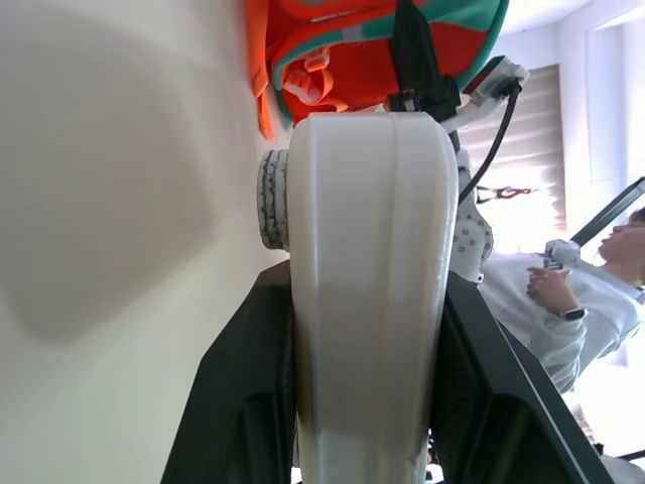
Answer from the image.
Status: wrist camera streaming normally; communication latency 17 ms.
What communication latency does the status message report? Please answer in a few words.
17 ms
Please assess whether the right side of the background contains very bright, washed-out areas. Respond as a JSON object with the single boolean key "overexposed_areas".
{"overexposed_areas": true}
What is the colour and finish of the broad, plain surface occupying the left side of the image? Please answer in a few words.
Off-white and smooth
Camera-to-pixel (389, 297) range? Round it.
~6 cm
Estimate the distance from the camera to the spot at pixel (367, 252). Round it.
~6 cm
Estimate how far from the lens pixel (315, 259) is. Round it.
~6 cm
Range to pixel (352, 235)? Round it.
~6 cm
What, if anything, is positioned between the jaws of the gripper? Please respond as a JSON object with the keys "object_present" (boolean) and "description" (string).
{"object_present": true, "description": "a glossy white object with rounded edges"}
